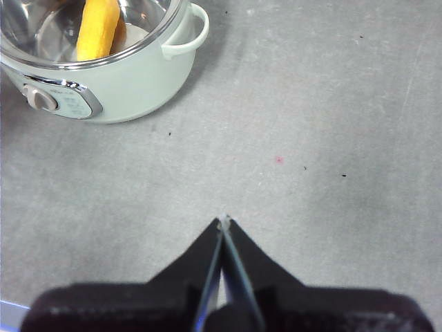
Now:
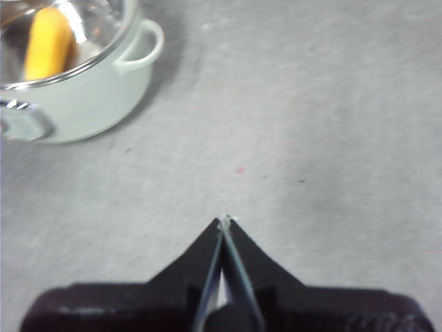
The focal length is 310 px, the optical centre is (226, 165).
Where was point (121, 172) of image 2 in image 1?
[161, 155]
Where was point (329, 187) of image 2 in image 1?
[372, 183]
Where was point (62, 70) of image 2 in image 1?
[110, 53]
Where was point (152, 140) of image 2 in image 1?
[192, 125]
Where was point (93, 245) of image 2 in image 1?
[133, 224]
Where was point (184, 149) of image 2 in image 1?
[223, 136]
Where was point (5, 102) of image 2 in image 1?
[56, 82]
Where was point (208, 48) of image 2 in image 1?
[252, 34]
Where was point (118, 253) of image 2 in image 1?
[156, 233]
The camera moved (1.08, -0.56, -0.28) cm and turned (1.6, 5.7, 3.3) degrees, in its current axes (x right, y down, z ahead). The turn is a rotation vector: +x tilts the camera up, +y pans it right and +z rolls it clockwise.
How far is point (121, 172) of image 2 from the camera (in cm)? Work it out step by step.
Match in image 1: (161, 155)
Lens distortion: small
With the camera's turn undone = (161, 155) rotated by (-1.6, -5.7, -3.3) degrees = (128, 168)
Disparity in x = 128 - 121 = 7 px, too small to triangulate
Depth ≈ 42.8 cm
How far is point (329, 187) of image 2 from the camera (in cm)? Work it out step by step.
Match in image 1: (372, 183)
Lens distortion: small
With the camera's turn undone = (372, 183) rotated by (-1.6, -5.7, -3.3) degrees = (337, 184)
Disparity in x = 337 - 329 = 8 px, too small to triangulate
Depth ≈ 44.4 cm
